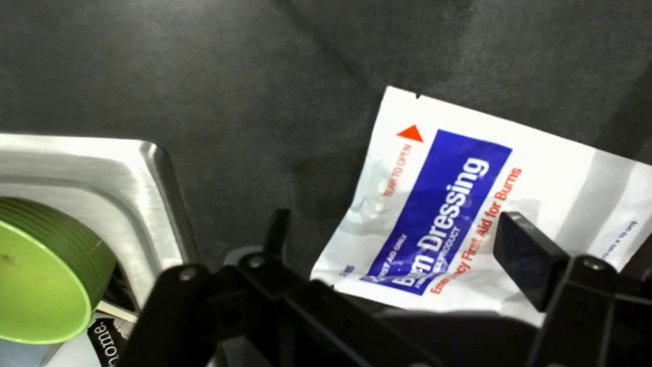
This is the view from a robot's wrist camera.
- distance camera the surface at x=96, y=183
A: 0.17 m
B: 0.25 m
- A
- How far is the surface at x=155, y=273 from me, looking through this camera?
A: 0.20 m
B: 0.36 m
- A
- Guess how far the surface at x=129, y=118 is from the lens.
A: 0.27 m
B: 0.16 m
C: 0.45 m
- B
- Could you estimate how far the surface at x=297, y=175 is from the camera?
A: 0.32 m
B: 0.17 m
C: 0.09 m
- B
- Depth reading at the surface at x=498, y=63?
A: 0.14 m
B: 0.31 m
- A
- Please tell me the depth of the surface at x=425, y=74 as seen from the camera.
A: 0.15 m
B: 0.30 m
C: 0.04 m
D: 0.07 m
- A
